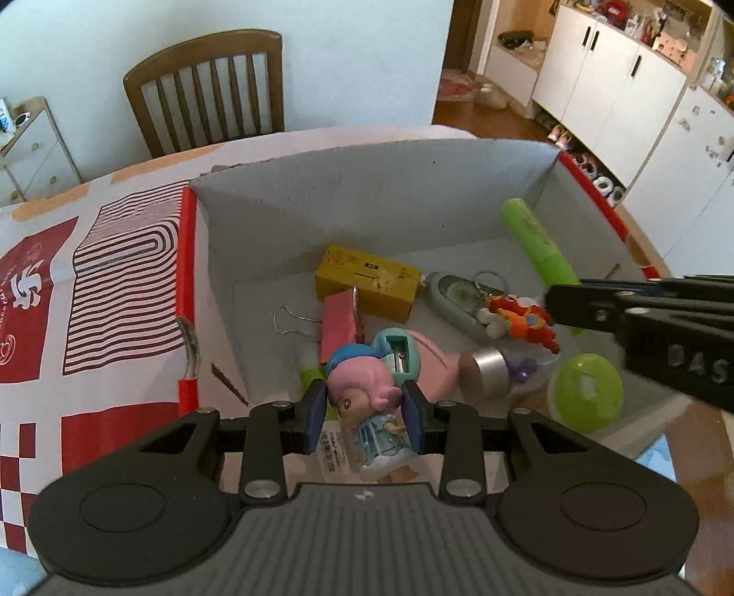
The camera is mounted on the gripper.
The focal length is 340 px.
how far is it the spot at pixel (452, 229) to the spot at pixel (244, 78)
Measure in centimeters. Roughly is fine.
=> It comes to 91 centimeters.
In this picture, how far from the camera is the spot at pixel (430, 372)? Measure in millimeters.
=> About 216 millimeters from the camera.
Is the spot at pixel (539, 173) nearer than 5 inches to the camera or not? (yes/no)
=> No.
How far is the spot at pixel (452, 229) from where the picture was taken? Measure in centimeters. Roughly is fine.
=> The spot at pixel (452, 229) sits about 28 centimeters away.
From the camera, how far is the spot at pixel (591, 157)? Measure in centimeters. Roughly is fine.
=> The spot at pixel (591, 157) sits about 163 centimeters away.
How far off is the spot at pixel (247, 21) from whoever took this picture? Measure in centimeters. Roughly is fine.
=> Close to 66 centimeters.
